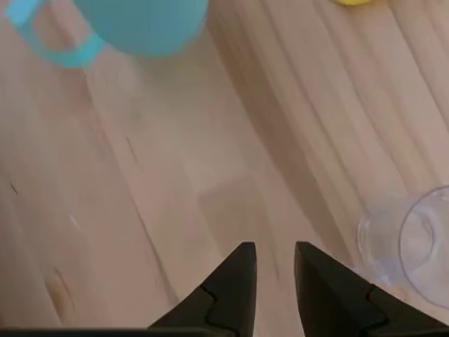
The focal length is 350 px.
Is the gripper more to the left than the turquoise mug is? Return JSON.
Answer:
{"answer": false}
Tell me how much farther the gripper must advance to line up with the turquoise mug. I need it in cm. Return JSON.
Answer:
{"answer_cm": 16.5}
